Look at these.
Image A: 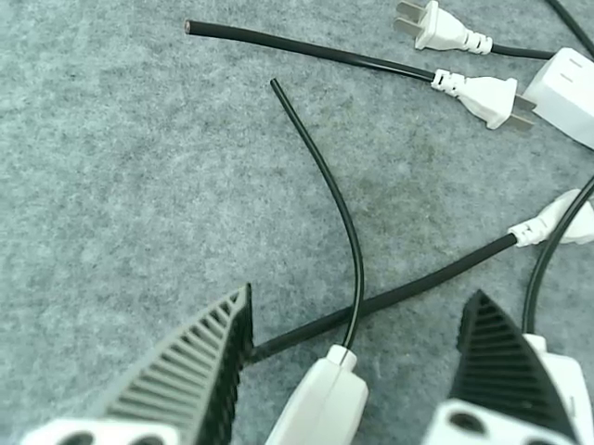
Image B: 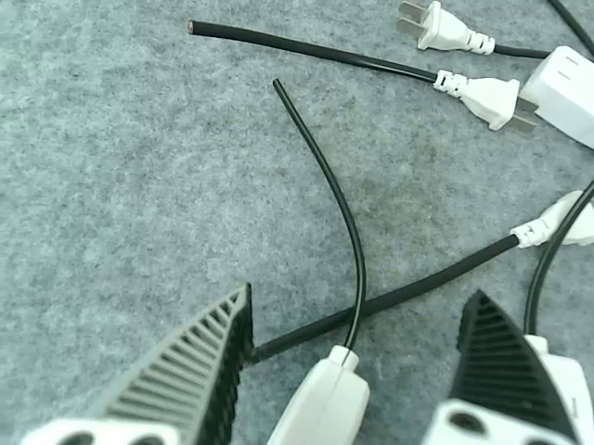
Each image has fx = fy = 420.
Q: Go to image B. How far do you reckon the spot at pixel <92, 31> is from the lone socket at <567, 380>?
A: The actual distance between the spot at pixel <92, 31> and the lone socket at <567, 380> is close to 24.6 centimetres.
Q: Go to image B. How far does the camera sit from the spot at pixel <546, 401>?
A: Seen from the camera, the spot at pixel <546, 401> lies at a depth of 7.9 centimetres.
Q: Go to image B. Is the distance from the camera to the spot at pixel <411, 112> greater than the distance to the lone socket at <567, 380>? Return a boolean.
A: true
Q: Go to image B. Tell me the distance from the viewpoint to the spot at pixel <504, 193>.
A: The spot at pixel <504, 193> sits 19.8 centimetres from the camera.
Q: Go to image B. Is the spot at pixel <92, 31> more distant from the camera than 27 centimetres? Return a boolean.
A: false
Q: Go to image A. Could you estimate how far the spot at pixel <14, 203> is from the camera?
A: The distance between the lens and the spot at pixel <14, 203> is 16.4 centimetres.
